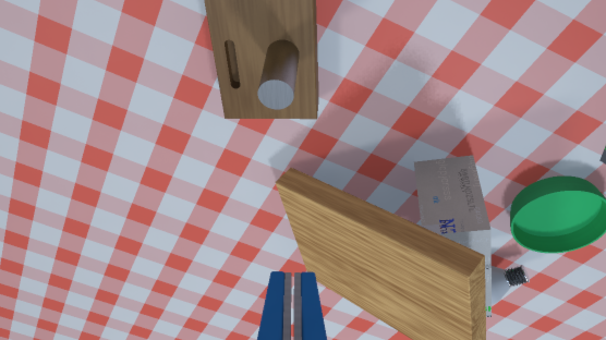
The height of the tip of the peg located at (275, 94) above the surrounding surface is 32 millimetres.
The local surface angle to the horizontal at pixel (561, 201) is 0 deg.
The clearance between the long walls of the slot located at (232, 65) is 5 millimetres.
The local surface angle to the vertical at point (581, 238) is 9 deg.
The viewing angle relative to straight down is 44 deg.
